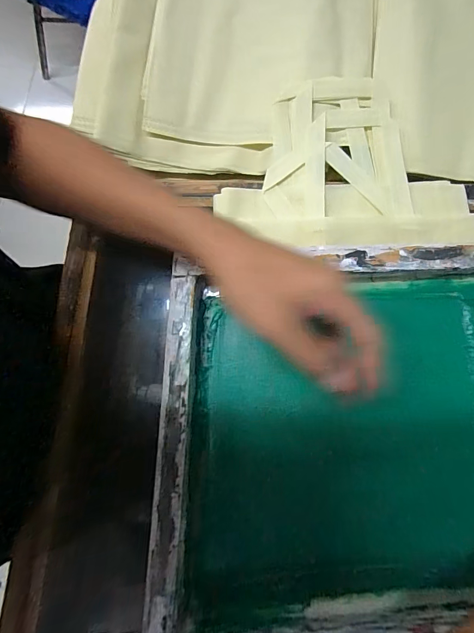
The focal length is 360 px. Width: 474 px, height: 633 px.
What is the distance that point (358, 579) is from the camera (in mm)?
379

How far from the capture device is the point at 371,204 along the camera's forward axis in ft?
1.268

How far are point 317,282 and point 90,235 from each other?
12.11 inches

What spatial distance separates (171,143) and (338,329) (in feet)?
1.178

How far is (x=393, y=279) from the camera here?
388mm

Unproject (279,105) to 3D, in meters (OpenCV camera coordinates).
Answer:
(0.054, -0.276, 0.421)

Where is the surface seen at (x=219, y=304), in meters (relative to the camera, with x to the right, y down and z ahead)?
(-0.016, -0.021, 0.406)

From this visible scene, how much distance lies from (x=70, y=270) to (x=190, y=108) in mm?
248

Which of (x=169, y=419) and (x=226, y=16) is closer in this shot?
(x=169, y=419)

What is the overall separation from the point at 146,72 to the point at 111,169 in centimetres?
23.7

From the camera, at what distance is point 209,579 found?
15.46 inches

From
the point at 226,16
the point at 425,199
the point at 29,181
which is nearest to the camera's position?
the point at 29,181

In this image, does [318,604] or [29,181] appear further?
[318,604]

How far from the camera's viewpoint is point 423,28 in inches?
15.04

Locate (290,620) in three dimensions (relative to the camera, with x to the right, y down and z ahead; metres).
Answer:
(0.053, 0.252, 0.382)

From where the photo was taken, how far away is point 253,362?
1.322 ft

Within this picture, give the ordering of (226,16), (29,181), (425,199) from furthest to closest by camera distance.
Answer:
(226,16) > (425,199) > (29,181)

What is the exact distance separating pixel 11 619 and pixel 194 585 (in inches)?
6.55

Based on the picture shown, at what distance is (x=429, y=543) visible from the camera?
0.365 m

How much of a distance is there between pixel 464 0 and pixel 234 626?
2.410ft

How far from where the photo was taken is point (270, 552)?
39.4 cm

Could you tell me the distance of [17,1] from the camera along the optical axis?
1.839 metres

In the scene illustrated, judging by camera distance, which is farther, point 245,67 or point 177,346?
point 245,67
